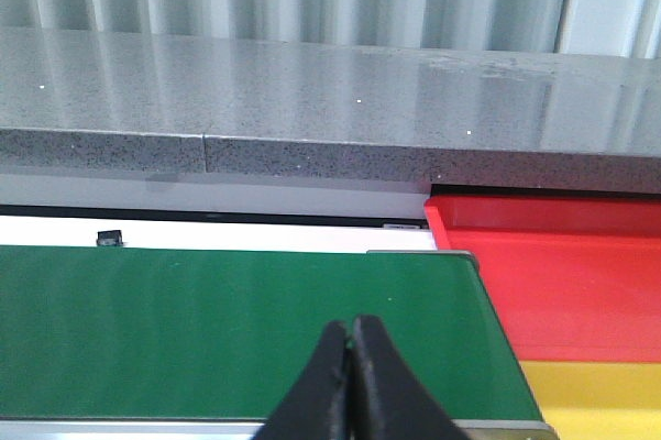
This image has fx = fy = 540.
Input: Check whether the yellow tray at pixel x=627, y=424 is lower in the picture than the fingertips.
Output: Yes.
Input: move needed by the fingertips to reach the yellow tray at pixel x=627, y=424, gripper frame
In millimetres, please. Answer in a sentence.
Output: It's 167 millimeters to the right, 169 millimeters down and 173 millimeters forward.
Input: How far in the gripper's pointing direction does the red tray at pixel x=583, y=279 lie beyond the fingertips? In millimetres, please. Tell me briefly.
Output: About 339 millimeters.
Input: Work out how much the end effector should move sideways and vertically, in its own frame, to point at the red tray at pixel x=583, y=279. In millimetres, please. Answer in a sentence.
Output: The sideways and vertical offset from the gripper's axis to the red tray at pixel x=583, y=279 is 204 millimeters to the right and 156 millimeters down.
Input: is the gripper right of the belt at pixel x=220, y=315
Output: yes
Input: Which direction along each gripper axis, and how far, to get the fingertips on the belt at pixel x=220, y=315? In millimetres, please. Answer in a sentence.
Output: Measured from the fingertips in the gripper frame, the belt at pixel x=220, y=315 lies 78 millimeters to the left, 94 millimeters down and 173 millimeters forward.
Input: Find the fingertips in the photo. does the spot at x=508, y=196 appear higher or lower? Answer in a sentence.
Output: In the photo, the spot at x=508, y=196 appears higher than the fingertips.
